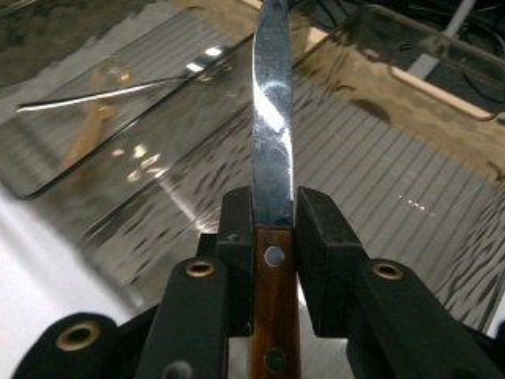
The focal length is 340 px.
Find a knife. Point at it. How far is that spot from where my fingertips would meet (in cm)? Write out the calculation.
Where the fingertips would meet: at (266, 209), depth: about 11.2 cm
Knife: at (273, 341), depth: about 8.2 cm
Forward = object depth - fingertip depth = 8.2 - 11.2 = -3.0 cm
Right of the fingertips: about -0.1 cm
Down from the fingertips: about 3.0 cm
Total distance = sqrt(forward^2 + right^2 + down^2) = sqrt((-3.0)^2 + (-0.1)^2 + 3.0^2) = 4.2 cm
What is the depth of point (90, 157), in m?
0.179
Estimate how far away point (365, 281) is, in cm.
6.5
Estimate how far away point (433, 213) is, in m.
0.247
